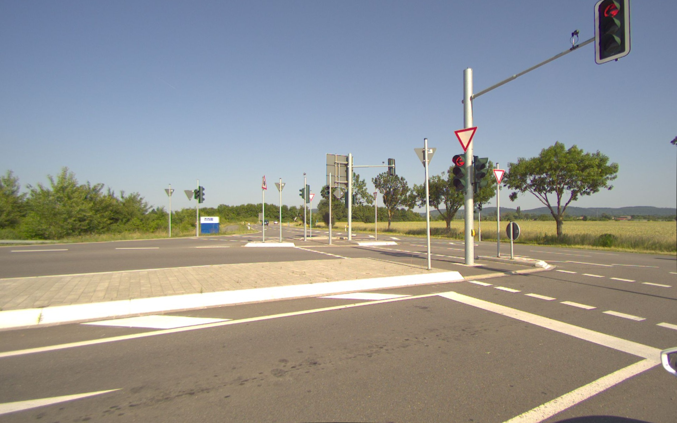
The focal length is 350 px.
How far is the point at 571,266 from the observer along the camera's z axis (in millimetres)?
10448

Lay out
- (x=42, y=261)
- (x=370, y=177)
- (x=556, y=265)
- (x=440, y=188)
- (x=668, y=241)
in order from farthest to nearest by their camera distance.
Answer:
1. (x=370, y=177)
2. (x=440, y=188)
3. (x=668, y=241)
4. (x=556, y=265)
5. (x=42, y=261)

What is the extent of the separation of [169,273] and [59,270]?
3054 millimetres

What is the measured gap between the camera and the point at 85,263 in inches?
363

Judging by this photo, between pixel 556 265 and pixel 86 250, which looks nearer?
pixel 556 265

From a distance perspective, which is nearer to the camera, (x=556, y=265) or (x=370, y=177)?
(x=556, y=265)

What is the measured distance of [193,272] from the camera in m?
7.30

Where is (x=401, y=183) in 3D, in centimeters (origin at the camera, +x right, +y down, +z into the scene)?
(998, -482, 5709)

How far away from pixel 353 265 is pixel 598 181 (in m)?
33.9

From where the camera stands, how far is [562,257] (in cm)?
1322

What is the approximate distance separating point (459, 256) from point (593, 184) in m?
30.1

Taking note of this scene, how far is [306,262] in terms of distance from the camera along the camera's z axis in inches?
369

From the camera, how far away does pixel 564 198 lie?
111ft

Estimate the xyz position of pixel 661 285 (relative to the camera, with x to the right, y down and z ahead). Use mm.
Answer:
(7148, 1532, 7749)

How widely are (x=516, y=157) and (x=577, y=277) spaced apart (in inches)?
1192

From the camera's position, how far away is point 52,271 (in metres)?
7.91

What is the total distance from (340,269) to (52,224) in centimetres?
2932

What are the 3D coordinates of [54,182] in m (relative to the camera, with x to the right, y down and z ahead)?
(-22.28, -2.37, 26.99)

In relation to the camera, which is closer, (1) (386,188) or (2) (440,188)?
(2) (440,188)

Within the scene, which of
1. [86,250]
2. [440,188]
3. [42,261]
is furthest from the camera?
[440,188]

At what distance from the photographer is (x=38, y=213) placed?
26.8 meters

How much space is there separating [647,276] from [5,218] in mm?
39018

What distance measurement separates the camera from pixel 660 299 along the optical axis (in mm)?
6380
